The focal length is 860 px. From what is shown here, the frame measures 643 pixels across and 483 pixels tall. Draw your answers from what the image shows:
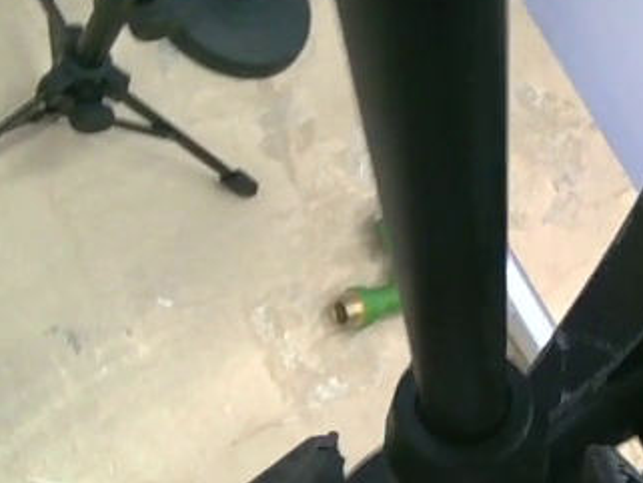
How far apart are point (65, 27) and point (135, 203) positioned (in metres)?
0.103

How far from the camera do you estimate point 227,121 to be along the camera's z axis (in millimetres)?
574

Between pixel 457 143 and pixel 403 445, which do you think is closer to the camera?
pixel 457 143

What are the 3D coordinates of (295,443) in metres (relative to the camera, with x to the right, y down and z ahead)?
(-0.014, 0.121, 0.521)

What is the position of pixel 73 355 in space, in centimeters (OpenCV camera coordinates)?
(-12.6, 6.1, 48.4)

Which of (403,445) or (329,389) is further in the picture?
(329,389)

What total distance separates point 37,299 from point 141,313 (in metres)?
0.052

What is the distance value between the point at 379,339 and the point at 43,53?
0.256 meters

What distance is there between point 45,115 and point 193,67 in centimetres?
10.5

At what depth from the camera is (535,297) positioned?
2.017 ft

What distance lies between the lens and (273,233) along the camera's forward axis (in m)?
0.561

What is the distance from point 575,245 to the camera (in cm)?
68.5

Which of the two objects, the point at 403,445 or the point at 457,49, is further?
the point at 403,445

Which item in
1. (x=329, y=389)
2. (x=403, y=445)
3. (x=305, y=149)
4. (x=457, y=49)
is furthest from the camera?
(x=305, y=149)

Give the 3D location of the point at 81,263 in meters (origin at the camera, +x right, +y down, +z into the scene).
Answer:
(-0.125, 0.013, 0.503)

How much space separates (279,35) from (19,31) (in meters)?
0.153

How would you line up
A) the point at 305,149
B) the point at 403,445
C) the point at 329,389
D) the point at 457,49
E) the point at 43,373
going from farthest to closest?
the point at 305,149 → the point at 329,389 → the point at 43,373 → the point at 403,445 → the point at 457,49

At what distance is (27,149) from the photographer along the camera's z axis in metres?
0.511

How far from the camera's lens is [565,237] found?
0.683 metres

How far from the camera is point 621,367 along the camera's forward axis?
0.530 feet

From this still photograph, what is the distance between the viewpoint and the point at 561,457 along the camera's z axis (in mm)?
167

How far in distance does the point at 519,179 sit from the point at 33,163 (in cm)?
35.2

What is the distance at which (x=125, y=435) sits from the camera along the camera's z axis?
48.1 centimetres
